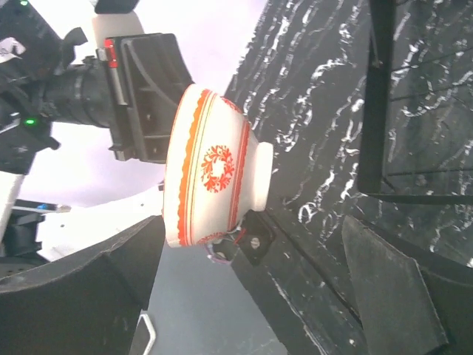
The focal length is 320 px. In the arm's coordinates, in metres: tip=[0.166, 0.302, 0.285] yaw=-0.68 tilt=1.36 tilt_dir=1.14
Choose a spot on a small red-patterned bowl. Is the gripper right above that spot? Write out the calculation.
Small red-patterned bowl: pixel (219, 162)
Spot straight below the gripper: (454, 261)
Offset right in the image ≈ -0.026 m
Offset up in the image ≈ 0.040 m
Image right, in the arm's axes = (cos(yaw), sin(yaw)) = (cos(-0.68), sin(-0.68)) = (0.778, -0.629)
Image up, in the arm's axes = (-sin(yaw), cos(yaw)) = (0.629, 0.778)
Move = offset right × image right + offset up × image up = -0.026 × (0.778, -0.629) + 0.040 × (0.629, 0.778) = (0.005, 0.047) m
Target = tip + move = (0.166, 0.302) + (0.005, 0.047) = (0.171, 0.349) m
Length of the move = √(0.005² + 0.047²) = 0.047 m
Lined up (within 0.02 m)? 0.047 ≥ 0.02, so no
